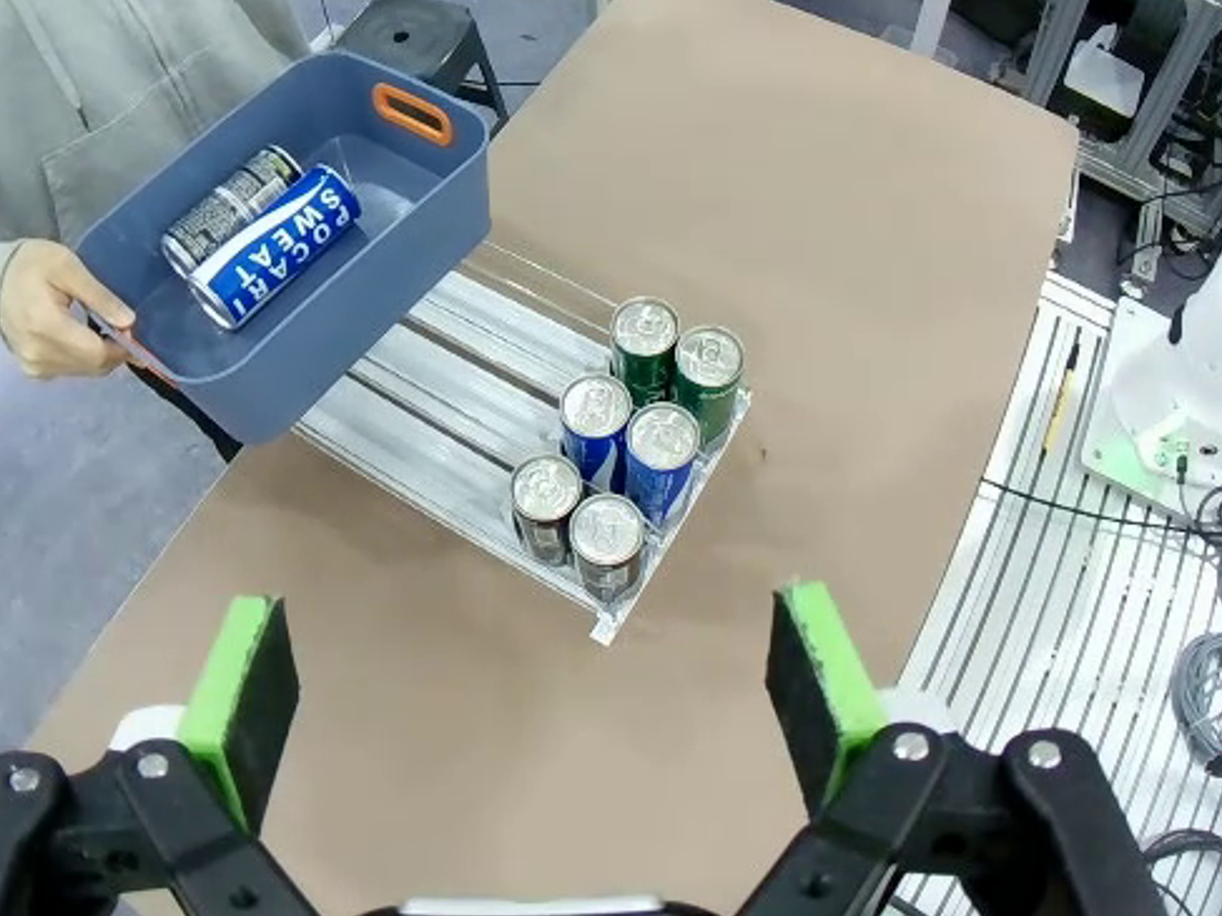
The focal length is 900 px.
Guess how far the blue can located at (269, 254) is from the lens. 629 mm
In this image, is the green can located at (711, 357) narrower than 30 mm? No
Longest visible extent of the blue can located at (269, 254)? 139 mm
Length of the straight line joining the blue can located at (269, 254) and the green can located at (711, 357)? 329 mm
